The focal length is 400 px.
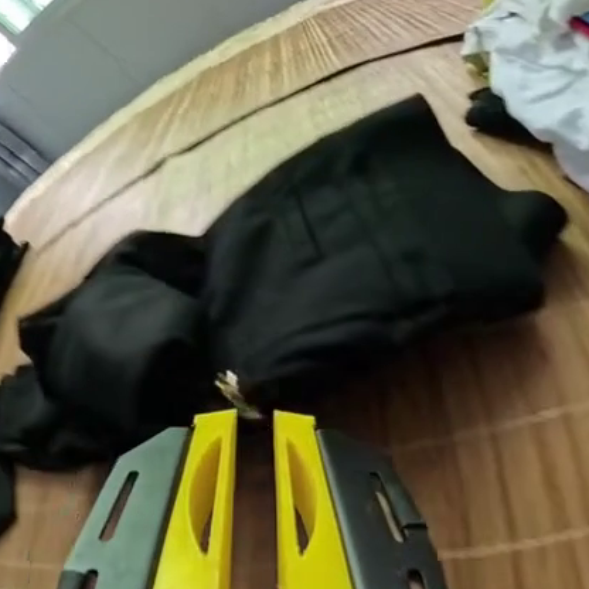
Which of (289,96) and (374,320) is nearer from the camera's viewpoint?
(374,320)

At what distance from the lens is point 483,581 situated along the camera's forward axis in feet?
0.510

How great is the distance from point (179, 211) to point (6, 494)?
1.494ft

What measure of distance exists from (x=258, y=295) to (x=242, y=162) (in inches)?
13.56

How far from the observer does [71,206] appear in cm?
97.9

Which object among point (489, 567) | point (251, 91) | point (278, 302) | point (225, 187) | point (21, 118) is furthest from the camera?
point (21, 118)

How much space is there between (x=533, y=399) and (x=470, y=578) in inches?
4.33

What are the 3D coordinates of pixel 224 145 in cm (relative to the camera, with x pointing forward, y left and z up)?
(66.8, 11.1, 25.6)

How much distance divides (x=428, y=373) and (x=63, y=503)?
37.6 centimetres

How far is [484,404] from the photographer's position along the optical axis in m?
0.222

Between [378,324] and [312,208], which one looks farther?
[312,208]

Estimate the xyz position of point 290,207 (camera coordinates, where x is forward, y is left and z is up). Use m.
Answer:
(0.342, 0.002, 0.074)

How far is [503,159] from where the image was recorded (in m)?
0.362

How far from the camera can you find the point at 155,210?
634 mm

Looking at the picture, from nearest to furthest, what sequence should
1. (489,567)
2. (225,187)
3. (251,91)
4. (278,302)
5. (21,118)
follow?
1. (489,567)
2. (278,302)
3. (225,187)
4. (251,91)
5. (21,118)

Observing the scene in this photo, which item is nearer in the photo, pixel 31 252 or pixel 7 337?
pixel 7 337

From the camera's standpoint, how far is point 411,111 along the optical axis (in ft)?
1.052

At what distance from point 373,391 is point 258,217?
7.33 inches

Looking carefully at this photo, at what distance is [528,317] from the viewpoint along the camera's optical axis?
0.246 metres

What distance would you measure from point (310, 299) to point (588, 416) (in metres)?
0.181

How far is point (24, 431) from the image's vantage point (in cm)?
38.9

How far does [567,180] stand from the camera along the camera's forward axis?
31.6 centimetres

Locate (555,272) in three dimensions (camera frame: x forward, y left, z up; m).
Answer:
(0.261, -0.185, 0.029)
